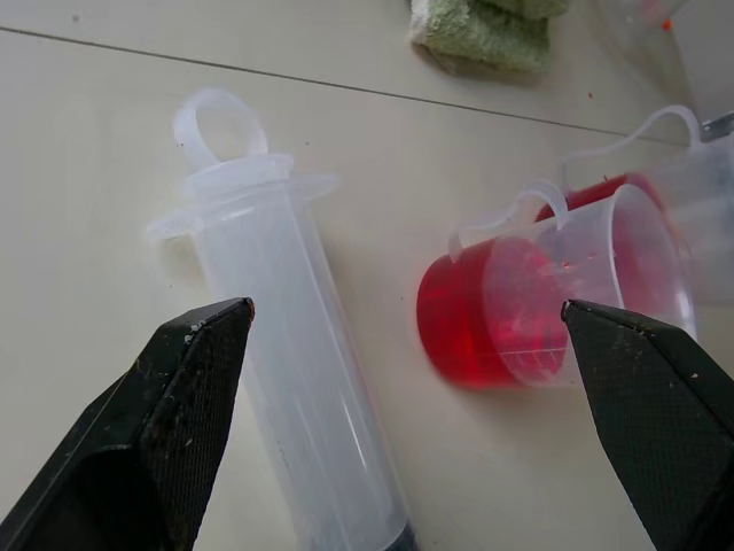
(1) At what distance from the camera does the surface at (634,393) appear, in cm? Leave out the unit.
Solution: 7.6
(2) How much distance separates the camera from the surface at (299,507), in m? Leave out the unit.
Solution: 0.158
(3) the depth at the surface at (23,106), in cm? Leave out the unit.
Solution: 13.3
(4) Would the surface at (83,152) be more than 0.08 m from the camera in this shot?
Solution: yes
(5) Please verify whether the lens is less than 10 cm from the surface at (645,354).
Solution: yes
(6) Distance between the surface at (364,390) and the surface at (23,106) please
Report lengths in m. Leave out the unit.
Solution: 0.150
